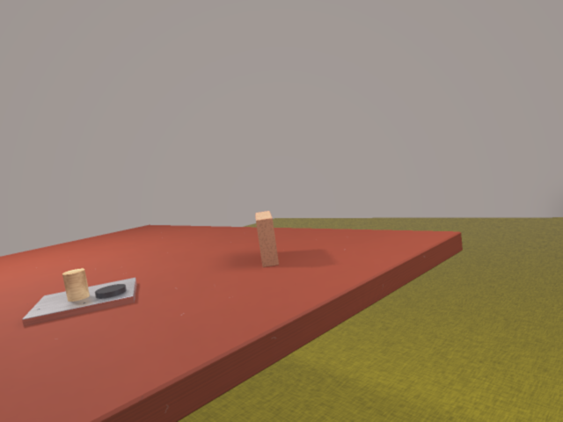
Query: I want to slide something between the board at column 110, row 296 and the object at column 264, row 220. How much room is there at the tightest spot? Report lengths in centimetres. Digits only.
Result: 16.2
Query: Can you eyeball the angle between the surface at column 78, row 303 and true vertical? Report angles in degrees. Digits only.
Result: 85
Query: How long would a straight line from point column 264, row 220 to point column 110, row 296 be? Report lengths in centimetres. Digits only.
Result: 20.6
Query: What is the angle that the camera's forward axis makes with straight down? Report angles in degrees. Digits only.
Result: 84
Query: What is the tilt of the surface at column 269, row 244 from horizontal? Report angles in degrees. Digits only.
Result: 90
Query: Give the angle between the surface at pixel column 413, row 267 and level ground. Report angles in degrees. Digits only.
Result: 90
